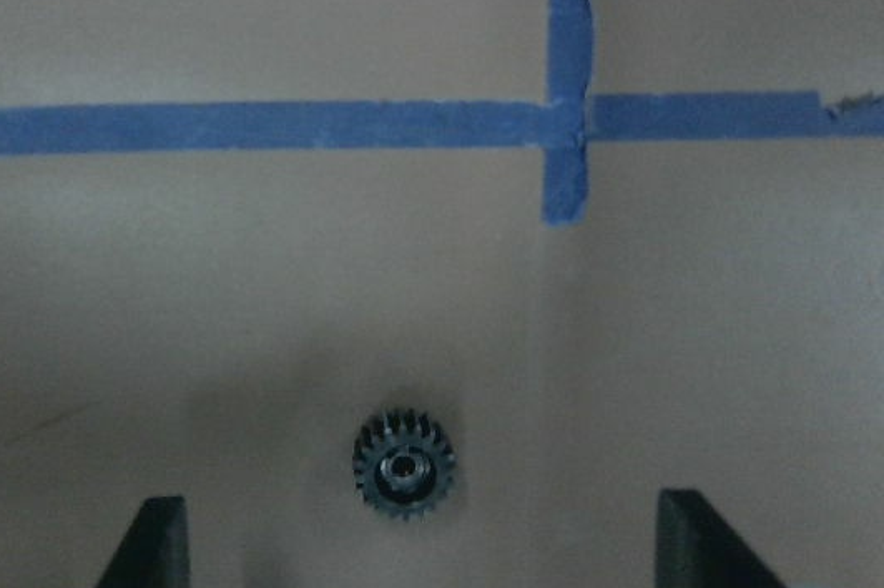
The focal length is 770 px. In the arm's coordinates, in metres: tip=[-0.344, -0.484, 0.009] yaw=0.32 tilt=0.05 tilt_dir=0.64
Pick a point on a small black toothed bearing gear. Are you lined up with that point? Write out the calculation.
Small black toothed bearing gear: at (402, 455)
Spot straight below the gripper: (413, 496)
Offset right in the picture ≈ -0.002 m
Offset up in the picture ≈ 0.008 m
Picture right, in the arm's axes = (cos(yaw), sin(yaw)) = (cos(0.32), sin(0.32)) = (0.949, 0.315)
Picture up, in the arm's axes = (-sin(yaw), cos(yaw)) = (-0.315, 0.949)
Move = offset right × picture right + offset up × picture up = -0.002 × (0.949, 0.315) + 0.008 × (-0.315, 0.949) = (-0.004, 0.007) m
New position = tip + move = (-0.344, -0.484) + (-0.004, 0.007) = (-0.348, -0.477) m
Length of the move = √((-0.004)² + 0.007²) = 0.008 m
Lined up (within 0.02 m)? 0.008 < 0.02, so yes
